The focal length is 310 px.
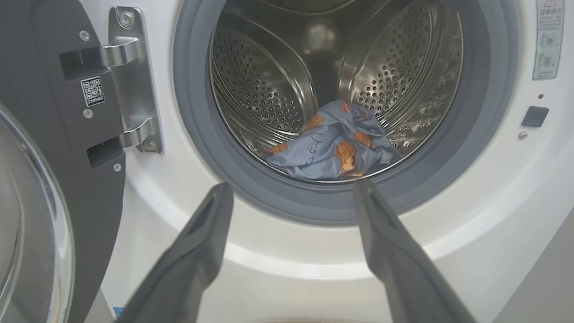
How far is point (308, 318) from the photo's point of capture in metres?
0.435

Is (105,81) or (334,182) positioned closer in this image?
(105,81)

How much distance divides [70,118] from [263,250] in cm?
25.7

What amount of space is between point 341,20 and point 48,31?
17.94 inches

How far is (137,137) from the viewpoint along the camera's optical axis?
0.907 ft

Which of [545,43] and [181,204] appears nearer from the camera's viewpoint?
[545,43]

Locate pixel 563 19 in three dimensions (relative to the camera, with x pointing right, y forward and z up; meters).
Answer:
(0.233, 0.226, 0.118)

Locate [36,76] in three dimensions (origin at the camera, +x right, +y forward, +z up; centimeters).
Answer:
(-15.0, 17.8, 5.1)

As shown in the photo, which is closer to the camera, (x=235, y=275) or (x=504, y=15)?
(x=504, y=15)

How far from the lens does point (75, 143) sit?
0.217m

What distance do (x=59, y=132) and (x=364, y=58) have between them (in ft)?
1.633

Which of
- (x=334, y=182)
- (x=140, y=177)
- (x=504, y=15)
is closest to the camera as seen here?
(x=504, y=15)

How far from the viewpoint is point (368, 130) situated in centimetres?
43.2

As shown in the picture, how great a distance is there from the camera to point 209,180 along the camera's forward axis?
33.1cm

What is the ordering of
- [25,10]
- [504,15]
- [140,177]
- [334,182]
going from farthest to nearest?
[334,182] > [140,177] > [504,15] > [25,10]

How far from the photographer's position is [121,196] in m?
0.277

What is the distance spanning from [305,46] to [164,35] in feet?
1.163

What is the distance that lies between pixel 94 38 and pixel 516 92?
35.6 cm

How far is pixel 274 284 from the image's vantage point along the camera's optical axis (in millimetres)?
401

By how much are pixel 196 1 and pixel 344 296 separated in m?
0.383

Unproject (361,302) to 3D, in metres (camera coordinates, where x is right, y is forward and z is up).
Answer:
(0.099, 0.417, -0.189)

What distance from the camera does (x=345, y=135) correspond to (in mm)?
421

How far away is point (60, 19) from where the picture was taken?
0.180 meters
